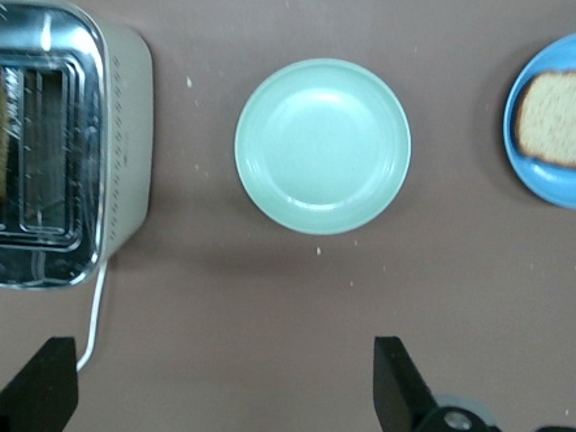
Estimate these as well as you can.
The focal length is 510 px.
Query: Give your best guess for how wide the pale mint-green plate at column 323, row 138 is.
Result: about 19.8 centimetres
